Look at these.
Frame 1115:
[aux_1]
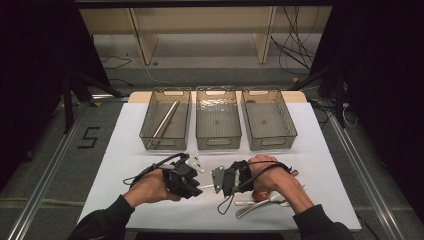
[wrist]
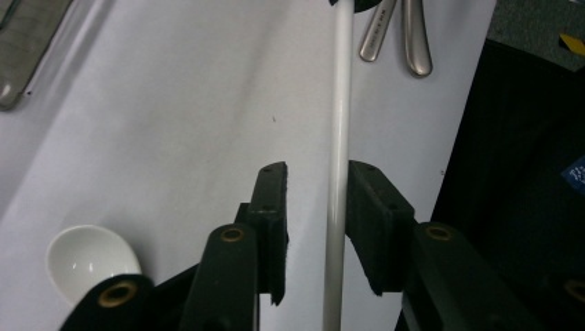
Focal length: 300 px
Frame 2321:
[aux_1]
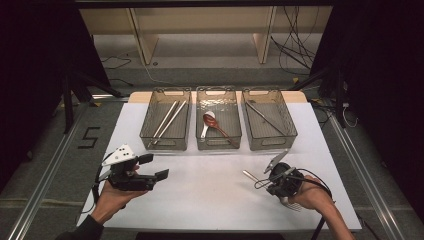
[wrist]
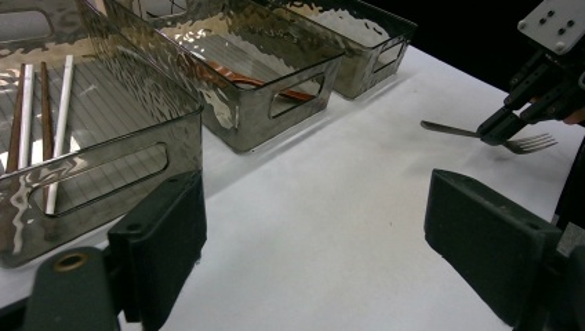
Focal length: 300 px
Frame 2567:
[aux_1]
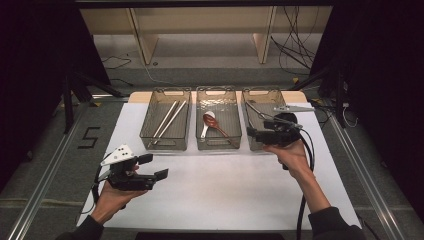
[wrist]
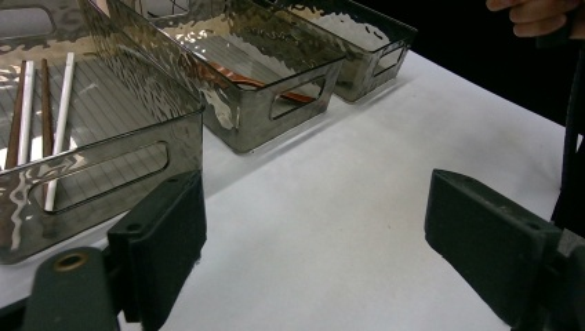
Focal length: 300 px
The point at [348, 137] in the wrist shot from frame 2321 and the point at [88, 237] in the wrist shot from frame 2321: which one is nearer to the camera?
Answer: point at [88, 237] in the wrist shot from frame 2321
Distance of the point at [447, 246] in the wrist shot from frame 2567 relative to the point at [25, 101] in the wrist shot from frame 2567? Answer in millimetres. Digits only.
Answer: 376
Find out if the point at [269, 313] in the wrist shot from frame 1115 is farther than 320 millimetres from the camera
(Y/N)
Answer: N
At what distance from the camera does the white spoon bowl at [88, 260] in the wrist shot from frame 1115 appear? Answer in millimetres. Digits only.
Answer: 168
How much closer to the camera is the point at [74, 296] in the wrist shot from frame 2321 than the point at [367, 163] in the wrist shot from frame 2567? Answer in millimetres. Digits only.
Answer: 280
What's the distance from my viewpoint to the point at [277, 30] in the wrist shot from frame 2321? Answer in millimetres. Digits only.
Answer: 412
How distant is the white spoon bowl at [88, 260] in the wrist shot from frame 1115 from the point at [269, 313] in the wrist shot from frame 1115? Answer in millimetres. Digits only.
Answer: 107
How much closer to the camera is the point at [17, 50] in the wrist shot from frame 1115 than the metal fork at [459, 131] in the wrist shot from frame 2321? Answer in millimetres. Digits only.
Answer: 228
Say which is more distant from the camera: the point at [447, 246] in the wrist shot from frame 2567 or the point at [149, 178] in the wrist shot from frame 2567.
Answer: point at [149, 178] in the wrist shot from frame 2567
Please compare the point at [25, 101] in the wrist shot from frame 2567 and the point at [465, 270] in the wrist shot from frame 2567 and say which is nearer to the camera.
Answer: point at [465, 270] in the wrist shot from frame 2567
